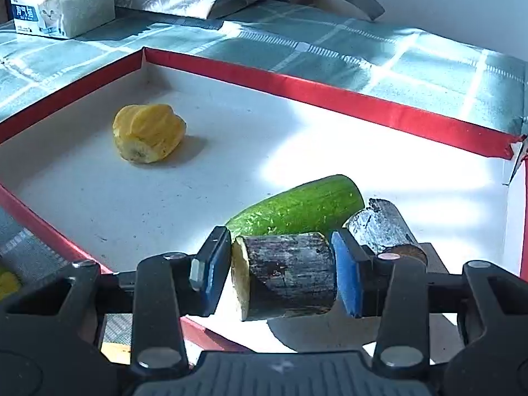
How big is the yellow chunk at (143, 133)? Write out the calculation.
True size ≈ 4.7 cm
Edges: (113, 135), (185, 132)
Apparent size = √((185 - 113)² + (135 - 132)²) = 72 px
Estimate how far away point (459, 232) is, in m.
0.211
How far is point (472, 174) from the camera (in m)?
0.247
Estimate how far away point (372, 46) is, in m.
0.449
